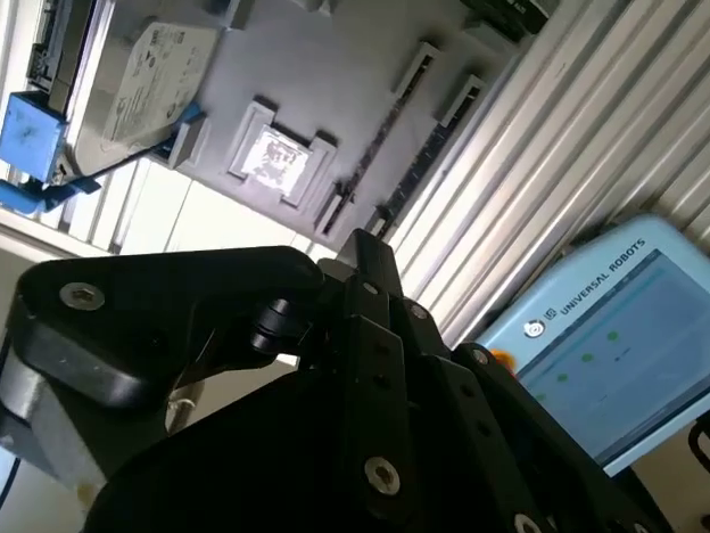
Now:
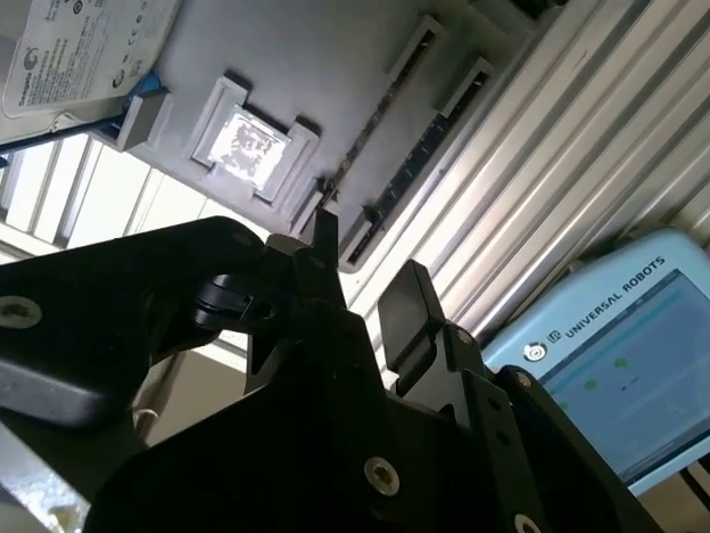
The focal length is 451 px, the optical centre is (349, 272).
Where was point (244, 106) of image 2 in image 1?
[271, 125]
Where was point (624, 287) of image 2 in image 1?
[610, 267]
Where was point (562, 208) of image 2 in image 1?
[553, 200]
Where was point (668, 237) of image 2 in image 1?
[648, 221]
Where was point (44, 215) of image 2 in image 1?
[101, 227]
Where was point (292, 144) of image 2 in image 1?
[314, 155]
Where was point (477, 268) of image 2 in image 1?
[479, 256]
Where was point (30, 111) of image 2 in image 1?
[115, 144]
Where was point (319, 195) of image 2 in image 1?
[338, 198]
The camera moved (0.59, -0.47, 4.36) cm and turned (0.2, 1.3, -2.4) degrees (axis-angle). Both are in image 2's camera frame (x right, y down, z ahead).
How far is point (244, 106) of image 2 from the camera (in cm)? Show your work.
Same point in image 1: (271, 125)
Lens distortion: small
Without the rotation = (271, 125) rotated by (-0.2, -1.3, 2.4) degrees = (267, 123)
Parallax in x = 267 - 244 = 23 px
Pixels from centre = 267 - 349 = -82 px
Depth = (focal length * move right - pixels from centre * move ahead) / parallax = (451 * 0.59 - (-82) * 4.36) / 23 = (266.09 - (-357.52)) / 23 = 623.61 / 23 = 27.1 cm
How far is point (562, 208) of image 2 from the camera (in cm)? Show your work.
Same point in image 1: (553, 200)
Lens distortion: small
Without the rotation = (553, 200) rotated by (-0.2, -1.3, 2.4) degrees = (543, 211)
Parallax in x = 543 - 562 = -19 px
Pixels from centre = 543 - 349 = 194 px
Depth = (focal length * move right - pixels from centre * move ahead) / parallax = (451 * 0.59 - 194 * 4.36) / (-19) = (266.09 - 845.84) / (-19) = -579.75 / (-19) = 30.5 cm
